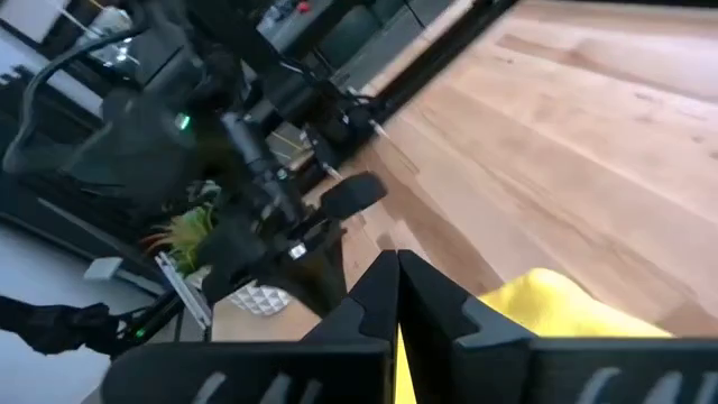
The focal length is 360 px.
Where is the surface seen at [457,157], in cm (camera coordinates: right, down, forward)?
(11.8, -5.9, 45.8)

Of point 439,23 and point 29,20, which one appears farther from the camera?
point 29,20

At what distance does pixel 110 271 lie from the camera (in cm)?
146.3

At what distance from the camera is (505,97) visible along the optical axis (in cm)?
46.6

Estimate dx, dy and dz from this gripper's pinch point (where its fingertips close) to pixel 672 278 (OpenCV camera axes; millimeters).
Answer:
(199, 32, 135)

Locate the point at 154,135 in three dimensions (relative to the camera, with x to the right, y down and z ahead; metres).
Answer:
(-0.132, -0.044, 0.228)

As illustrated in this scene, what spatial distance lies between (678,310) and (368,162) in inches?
16.91

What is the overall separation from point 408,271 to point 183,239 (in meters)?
0.410

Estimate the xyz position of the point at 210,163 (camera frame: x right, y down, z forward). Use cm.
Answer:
(-10.4, -2.8, 24.5)

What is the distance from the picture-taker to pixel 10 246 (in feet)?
7.483

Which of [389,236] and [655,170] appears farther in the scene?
[389,236]

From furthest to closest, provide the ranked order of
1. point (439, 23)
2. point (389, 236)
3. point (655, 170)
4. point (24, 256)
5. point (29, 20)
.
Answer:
point (29, 20) > point (24, 256) > point (439, 23) > point (389, 236) > point (655, 170)

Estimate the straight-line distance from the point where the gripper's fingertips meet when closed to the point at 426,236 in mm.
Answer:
310

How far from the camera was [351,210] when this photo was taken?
30.1cm

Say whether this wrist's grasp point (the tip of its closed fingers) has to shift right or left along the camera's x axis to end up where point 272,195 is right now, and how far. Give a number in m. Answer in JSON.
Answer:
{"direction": "left", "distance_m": 0.073}

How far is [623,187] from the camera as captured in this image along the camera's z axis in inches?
11.83

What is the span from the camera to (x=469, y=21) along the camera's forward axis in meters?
0.635

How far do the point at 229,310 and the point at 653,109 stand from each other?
23.79 inches

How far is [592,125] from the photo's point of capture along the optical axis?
1.165ft

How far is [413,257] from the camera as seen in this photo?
0.099 meters

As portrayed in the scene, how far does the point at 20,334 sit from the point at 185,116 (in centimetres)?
67.9

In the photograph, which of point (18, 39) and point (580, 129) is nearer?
point (580, 129)

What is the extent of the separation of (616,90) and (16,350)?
3.727 m

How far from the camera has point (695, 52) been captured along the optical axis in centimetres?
33.0

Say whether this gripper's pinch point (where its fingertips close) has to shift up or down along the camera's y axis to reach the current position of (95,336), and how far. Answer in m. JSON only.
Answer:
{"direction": "down", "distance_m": 0.235}

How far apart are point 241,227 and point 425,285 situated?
19.8 cm

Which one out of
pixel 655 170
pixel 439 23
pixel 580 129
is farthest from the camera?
pixel 439 23
